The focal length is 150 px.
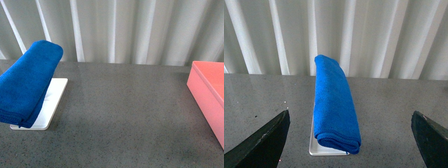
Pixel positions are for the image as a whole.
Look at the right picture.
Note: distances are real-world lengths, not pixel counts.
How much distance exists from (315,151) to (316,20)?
46.5 cm

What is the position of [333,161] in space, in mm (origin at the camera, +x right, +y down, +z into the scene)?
(-6, 186, 358)

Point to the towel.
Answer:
[333, 102]

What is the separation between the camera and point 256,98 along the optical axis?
0.562 meters

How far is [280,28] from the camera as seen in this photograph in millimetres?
592

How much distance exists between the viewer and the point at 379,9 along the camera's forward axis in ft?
1.976

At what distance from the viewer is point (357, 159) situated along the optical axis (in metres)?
0.364

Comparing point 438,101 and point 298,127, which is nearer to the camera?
point 298,127

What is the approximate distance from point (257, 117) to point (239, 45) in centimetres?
38.9

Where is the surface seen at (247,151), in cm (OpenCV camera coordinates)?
(-3.7, 2.9, 6.3)

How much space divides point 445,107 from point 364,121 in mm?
339

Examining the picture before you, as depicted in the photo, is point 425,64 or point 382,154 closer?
point 382,154

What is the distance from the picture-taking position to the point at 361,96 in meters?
0.609

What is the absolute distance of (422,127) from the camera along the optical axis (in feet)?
0.289

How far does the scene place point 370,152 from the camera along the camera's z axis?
383 mm

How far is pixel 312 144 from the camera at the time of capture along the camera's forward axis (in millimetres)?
397

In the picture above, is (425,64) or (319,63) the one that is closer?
(319,63)

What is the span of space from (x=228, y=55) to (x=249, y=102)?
1.034 feet
